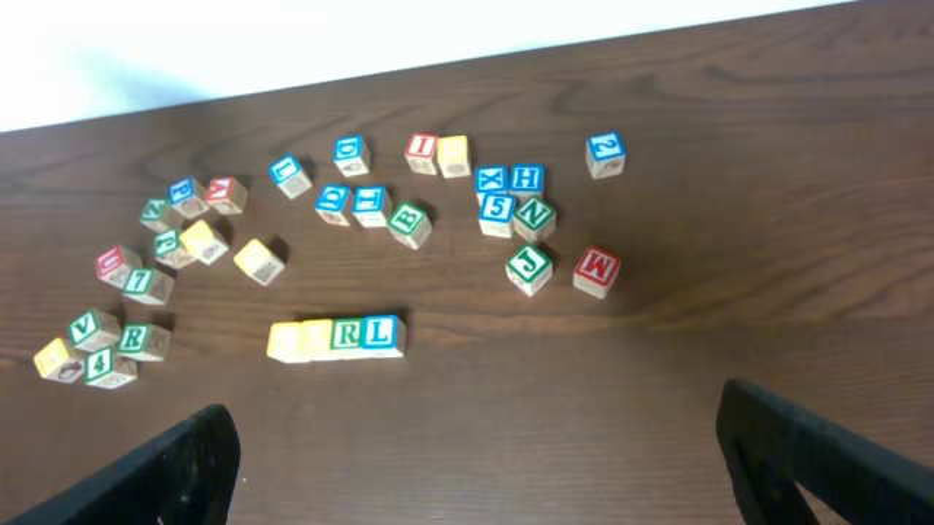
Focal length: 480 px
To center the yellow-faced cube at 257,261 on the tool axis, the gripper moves 21cm to the left and 13cm down.
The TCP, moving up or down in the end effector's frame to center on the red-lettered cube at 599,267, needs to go 10cm down.
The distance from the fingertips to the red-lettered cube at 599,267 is 33cm.
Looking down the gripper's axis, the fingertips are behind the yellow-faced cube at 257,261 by 35cm.
